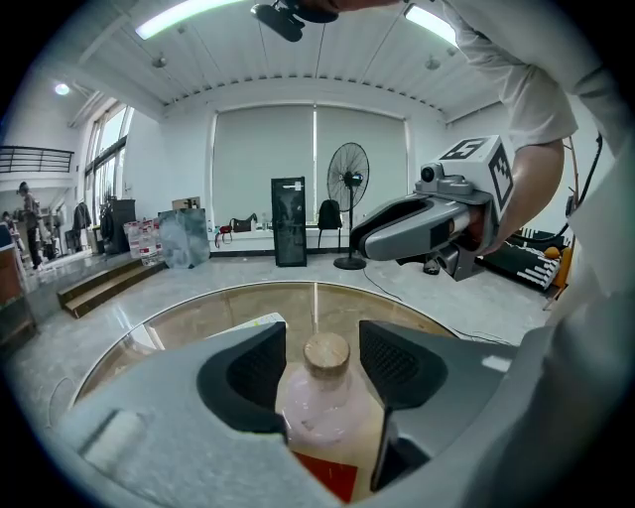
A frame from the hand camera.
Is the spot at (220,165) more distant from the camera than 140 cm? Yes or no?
yes
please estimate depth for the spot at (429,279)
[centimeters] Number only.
135.7
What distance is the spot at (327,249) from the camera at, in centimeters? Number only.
239.6
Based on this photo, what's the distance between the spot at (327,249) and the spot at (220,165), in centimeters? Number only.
229.1
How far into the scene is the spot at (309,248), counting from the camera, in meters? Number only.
2.351
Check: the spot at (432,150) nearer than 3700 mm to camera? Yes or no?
yes
